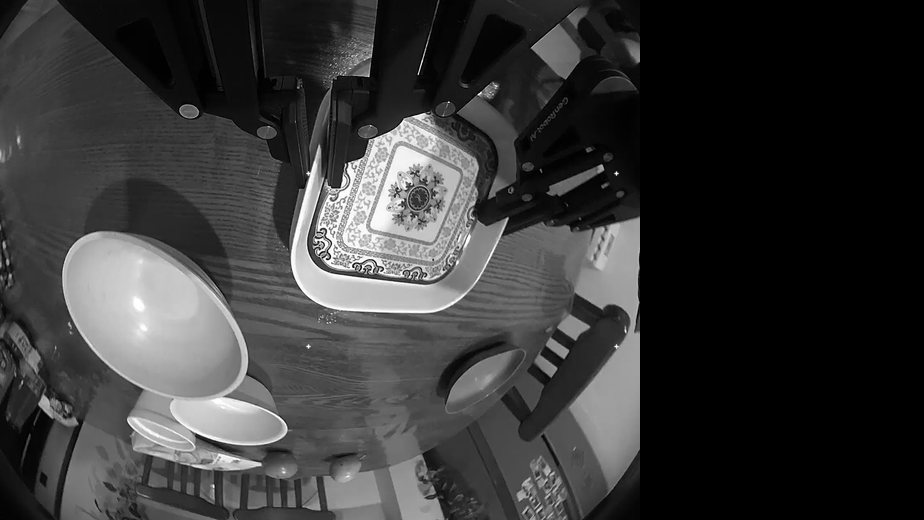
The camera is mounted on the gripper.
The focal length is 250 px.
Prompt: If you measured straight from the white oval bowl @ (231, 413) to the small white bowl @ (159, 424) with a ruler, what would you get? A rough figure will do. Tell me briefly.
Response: Somewhere around 0.09 meters.

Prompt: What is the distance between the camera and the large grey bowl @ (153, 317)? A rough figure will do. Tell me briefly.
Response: Maybe 0.17 meters.

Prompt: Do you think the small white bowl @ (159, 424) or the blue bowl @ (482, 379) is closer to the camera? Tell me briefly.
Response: The small white bowl is nearer.

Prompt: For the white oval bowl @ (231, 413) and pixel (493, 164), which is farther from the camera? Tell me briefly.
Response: The farther one is the white oval bowl @ (231, 413).

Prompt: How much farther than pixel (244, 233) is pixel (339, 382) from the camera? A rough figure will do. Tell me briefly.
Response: It's 0.09 meters farther away.

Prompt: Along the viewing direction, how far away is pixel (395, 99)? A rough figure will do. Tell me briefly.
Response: Depth: 0.06 meters.

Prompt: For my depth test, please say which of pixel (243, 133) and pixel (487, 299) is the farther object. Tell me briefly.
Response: Pixel (487, 299) is further.

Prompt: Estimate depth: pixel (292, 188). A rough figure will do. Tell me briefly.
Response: The camera is 0.15 meters from pixel (292, 188).

